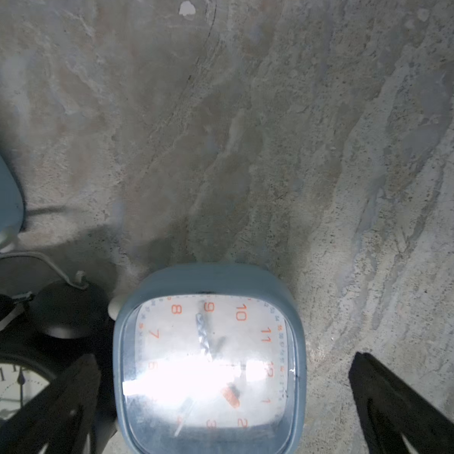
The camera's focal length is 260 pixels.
[request] Give the straight-line distance between the square clock at pixel (209,360) and the tool tip. In centimeters, please. Just the number.
[reply] 3.3
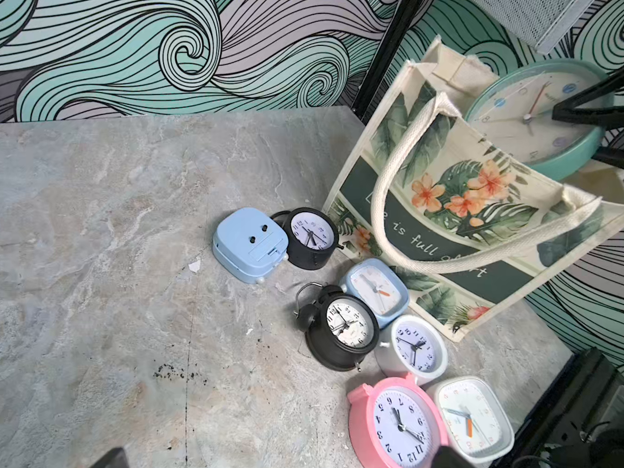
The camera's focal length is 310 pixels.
[request] Give the straight-line distance between the big teal alarm clock at pixel (535,115) and the tool tip. In centimeters, please. Just the number.
[reply] 41.7
